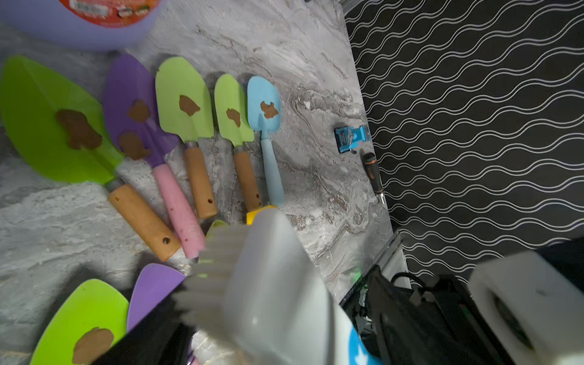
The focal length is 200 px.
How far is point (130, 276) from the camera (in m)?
0.207
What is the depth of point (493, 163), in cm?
50.4
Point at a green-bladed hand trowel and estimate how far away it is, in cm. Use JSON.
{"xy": [183, 98], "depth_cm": 26.2}
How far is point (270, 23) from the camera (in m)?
0.404
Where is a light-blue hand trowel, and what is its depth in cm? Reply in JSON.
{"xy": [264, 105], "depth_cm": 35.5}
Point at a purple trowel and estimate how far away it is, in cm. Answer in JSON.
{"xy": [137, 133], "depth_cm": 22.1}
